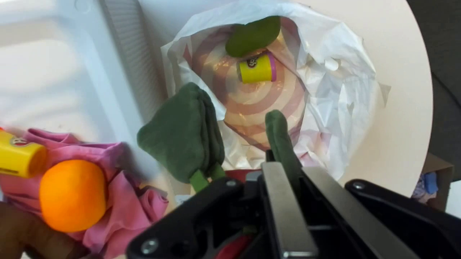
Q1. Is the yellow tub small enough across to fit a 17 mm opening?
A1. No

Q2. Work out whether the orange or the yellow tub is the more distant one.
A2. From the camera's viewpoint, the farther of the orange and the yellow tub is the yellow tub.

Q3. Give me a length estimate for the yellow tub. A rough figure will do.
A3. Measured along its longest side, the yellow tub is about 62 mm.

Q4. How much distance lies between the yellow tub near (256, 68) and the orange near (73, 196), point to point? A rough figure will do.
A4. The estimated distance from the orange to the yellow tub is 303 mm.

